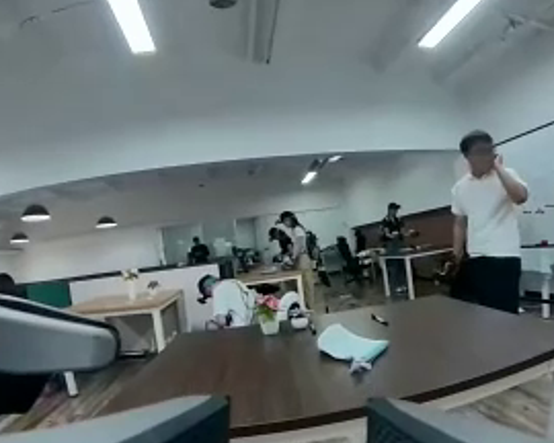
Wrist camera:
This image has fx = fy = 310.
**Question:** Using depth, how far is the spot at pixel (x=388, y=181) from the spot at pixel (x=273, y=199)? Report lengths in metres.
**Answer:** 2.09 m

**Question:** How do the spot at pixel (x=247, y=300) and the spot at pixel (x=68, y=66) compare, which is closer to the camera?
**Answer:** The spot at pixel (x=247, y=300)

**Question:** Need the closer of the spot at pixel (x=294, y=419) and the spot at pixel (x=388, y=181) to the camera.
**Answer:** The spot at pixel (x=294, y=419)

